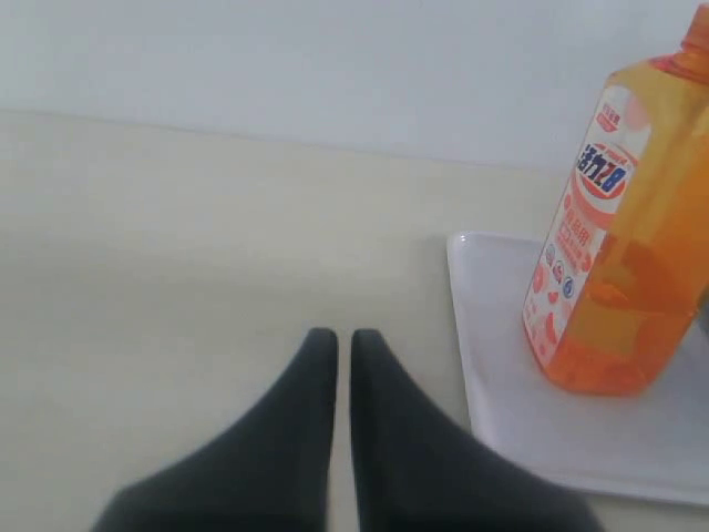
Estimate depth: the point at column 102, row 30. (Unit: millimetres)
Close to 597 mm.
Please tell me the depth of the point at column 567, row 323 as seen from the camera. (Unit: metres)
Looks like 0.355 m.
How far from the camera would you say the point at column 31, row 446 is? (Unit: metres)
It's roughly 0.299 m from the lens.
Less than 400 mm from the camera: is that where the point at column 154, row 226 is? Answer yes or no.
No
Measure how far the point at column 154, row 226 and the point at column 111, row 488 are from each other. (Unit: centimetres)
Best guess: 25.3 cm.
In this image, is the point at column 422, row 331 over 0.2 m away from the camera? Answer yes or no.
Yes
